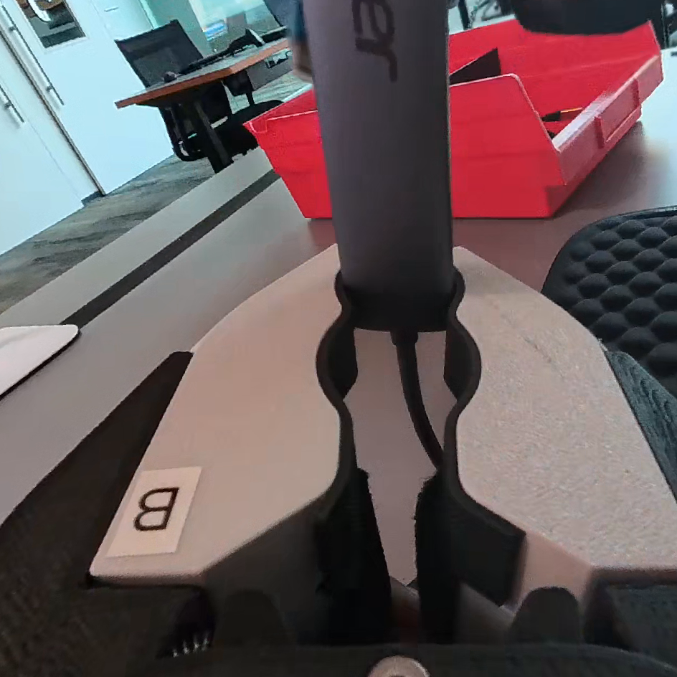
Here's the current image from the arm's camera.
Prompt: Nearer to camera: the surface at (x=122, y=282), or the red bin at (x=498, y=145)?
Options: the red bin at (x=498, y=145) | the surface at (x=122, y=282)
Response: the red bin at (x=498, y=145)

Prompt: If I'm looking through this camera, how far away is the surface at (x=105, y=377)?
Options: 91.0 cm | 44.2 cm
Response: 44.2 cm

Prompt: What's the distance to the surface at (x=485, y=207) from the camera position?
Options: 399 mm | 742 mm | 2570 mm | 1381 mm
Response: 399 mm

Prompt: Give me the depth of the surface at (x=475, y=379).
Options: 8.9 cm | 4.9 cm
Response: 8.9 cm

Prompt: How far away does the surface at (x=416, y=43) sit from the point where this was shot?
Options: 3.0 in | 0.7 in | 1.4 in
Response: 3.0 in

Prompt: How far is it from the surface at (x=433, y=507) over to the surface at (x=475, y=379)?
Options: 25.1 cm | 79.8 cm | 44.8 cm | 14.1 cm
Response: 14.1 cm

